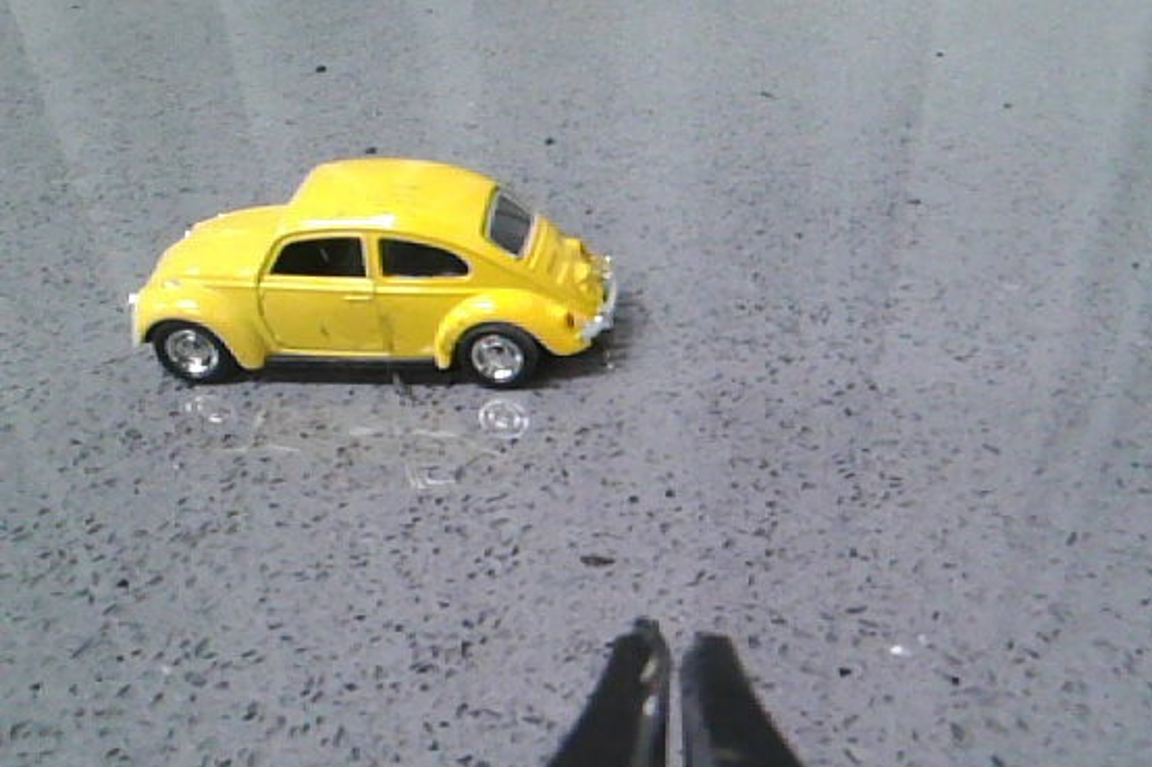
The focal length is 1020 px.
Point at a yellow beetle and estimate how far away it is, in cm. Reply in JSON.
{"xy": [379, 275], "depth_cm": 22.4}
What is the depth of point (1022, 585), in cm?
18.7
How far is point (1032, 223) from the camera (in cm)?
30.8
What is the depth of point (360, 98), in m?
0.39
